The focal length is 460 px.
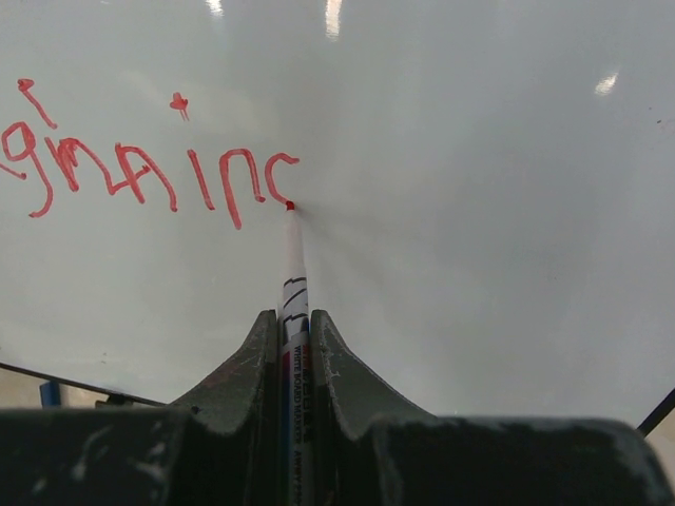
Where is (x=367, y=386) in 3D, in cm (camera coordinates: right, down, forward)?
(0.5, 2.4, 8.4)

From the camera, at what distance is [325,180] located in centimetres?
17.4

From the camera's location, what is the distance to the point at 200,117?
0.17 metres

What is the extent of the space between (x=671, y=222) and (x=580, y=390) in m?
0.09

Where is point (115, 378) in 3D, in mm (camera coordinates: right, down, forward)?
(-149, 84, 296)

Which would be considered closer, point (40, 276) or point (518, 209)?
point (518, 209)

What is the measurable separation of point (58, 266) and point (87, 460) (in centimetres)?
24.5

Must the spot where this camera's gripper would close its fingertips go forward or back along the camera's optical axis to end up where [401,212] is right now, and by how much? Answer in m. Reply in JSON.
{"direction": "forward", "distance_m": 0.028}

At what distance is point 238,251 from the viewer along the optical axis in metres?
0.20

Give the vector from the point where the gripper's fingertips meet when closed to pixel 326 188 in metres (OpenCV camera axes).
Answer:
(0.008, -0.046, 0.027)

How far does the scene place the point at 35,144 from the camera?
0.19 meters

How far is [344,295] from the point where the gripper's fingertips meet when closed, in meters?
0.06

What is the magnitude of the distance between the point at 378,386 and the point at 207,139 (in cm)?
12.5

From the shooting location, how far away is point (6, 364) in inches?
12.31

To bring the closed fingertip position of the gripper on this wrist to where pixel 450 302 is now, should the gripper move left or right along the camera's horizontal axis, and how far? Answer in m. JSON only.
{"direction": "right", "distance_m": 0.061}

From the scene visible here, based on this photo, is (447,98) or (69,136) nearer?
(447,98)

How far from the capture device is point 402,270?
0.19 meters

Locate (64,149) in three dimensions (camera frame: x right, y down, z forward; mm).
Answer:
(-116, -44, 187)

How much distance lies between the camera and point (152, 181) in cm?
18.9

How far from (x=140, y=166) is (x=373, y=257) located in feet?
0.34

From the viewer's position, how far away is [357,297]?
0.21m

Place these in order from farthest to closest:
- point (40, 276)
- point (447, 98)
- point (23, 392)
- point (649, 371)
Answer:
point (23, 392) > point (40, 276) > point (649, 371) > point (447, 98)

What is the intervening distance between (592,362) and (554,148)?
0.11 m

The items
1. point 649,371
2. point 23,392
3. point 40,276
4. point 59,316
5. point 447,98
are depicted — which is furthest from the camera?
point 23,392

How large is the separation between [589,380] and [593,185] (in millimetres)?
102

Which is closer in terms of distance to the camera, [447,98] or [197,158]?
[447,98]

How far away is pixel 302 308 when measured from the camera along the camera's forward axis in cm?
13.8
